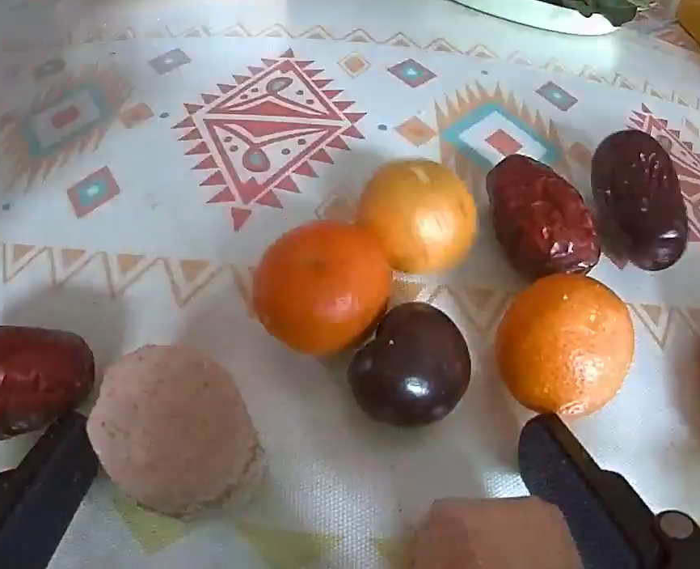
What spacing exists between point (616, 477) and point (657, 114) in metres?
0.21

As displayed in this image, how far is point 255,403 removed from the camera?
0.12 m

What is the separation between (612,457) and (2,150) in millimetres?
246

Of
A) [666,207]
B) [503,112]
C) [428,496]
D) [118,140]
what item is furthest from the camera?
[503,112]

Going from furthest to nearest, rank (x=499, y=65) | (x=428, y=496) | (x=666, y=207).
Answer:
1. (x=499, y=65)
2. (x=666, y=207)
3. (x=428, y=496)

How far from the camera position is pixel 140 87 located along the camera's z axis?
7.62 inches

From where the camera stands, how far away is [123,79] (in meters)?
0.20

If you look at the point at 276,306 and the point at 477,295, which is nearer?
the point at 276,306

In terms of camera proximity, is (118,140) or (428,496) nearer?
(428,496)

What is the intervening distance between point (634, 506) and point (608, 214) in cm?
10.3

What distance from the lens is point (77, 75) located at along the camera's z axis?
0.20 meters

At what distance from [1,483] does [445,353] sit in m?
0.10

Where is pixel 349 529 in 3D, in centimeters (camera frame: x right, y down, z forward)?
(0.1, 5.5, 10.3)

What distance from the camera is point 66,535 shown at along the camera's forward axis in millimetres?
93

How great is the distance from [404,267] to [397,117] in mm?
86

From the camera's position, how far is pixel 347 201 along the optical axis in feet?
0.52

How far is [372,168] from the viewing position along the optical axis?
169 mm

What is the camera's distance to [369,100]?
0.19m

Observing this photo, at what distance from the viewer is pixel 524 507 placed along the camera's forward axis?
0.08 m

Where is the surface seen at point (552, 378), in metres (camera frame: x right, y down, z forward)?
(0.047, 0.022, 0.106)

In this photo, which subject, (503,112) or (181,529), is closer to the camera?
(181,529)

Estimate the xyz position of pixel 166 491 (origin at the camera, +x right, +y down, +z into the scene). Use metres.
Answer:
(-0.031, 0.036, 0.077)

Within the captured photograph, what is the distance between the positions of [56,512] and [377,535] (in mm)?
70
